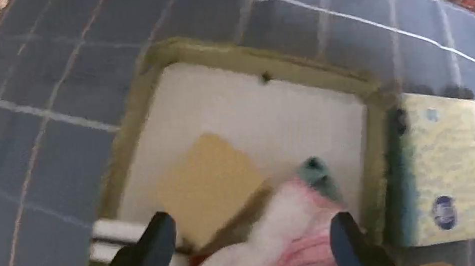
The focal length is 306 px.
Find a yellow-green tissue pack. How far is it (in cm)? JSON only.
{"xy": [440, 168], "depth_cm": 20.7}
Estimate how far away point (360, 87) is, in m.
0.248
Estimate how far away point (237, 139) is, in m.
0.253
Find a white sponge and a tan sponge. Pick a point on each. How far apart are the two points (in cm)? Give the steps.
White sponge: pixel (115, 234), depth ~ 17.3 cm
Tan sponge: pixel (206, 183), depth ~ 18.9 cm
Gap in the image plane ~ 6.6 cm
Depth gap = 18.9 - 17.3 = 1.6 cm
Distance = sqrt(gap in the image plane**2 + depth gap**2) = sqrt(6.6**2 + 1.6**2) = 6.8 cm
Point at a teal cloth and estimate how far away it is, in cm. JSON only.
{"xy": [318, 178], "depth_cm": 21.2}
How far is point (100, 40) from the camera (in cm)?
29.1
